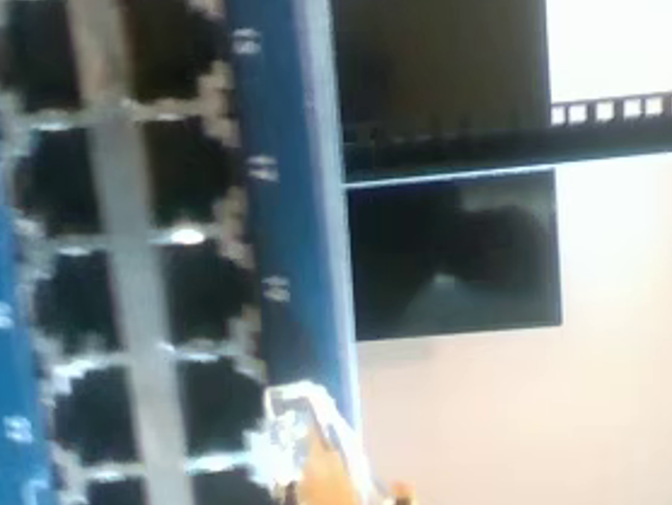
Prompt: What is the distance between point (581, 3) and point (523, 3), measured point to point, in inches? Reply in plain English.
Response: Point (523, 3) lies at a distance from point (581, 3) of about 7.0 inches.

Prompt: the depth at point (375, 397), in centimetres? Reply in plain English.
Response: In camera coordinates, point (375, 397) has a depth of 295.6 centimetres.

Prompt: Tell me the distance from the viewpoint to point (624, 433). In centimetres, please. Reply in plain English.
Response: Point (624, 433) has a depth from the camera of 303.7 centimetres.

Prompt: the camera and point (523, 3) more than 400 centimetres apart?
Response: no

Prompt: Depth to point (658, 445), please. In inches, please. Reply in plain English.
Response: Point (658, 445) has a depth from the camera of 120.6 inches.

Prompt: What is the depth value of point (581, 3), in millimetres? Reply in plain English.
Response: Point (581, 3) lies at roughly 2613 millimetres from the camera.

